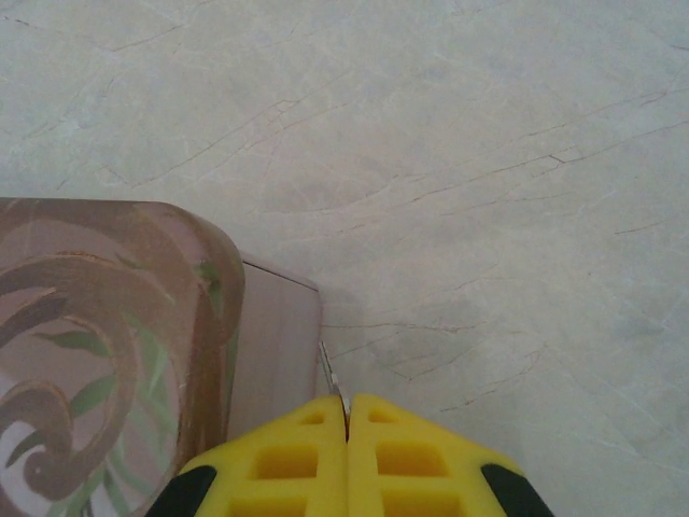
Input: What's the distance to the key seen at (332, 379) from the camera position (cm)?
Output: ~14.4 cm
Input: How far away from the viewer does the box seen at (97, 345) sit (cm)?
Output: ~7.8 cm
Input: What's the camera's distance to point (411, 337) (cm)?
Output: ~14.5 cm
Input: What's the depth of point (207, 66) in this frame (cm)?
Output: ~18.2 cm
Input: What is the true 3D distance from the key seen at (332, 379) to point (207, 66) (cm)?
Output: ~14.1 cm
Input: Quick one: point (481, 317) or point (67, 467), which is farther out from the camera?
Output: point (481, 317)
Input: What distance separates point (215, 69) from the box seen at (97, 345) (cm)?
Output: ~14.2 cm
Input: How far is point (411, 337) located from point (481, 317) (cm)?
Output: ~2.4 cm
